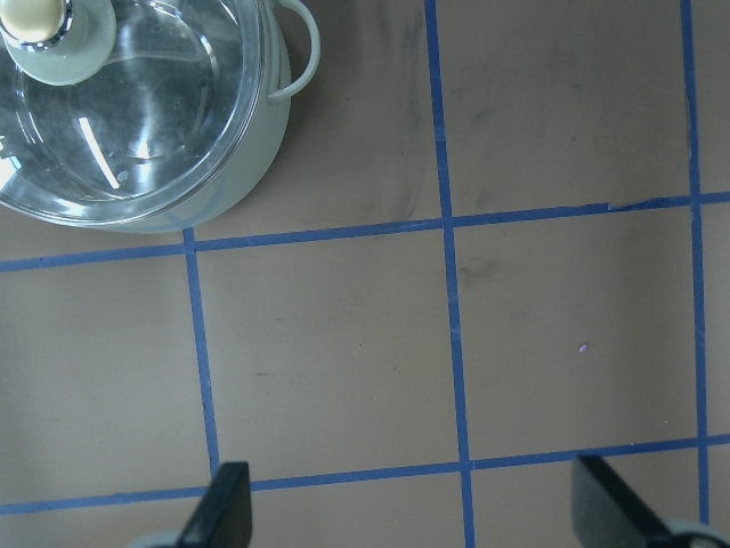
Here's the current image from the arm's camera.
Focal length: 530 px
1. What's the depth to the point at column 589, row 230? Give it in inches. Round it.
20in
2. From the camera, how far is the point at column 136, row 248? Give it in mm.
494mm
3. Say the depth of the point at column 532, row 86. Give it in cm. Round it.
49cm
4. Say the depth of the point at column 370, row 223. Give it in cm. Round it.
50cm
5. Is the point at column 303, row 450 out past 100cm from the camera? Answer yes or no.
no
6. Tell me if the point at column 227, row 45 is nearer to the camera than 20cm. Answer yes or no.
no
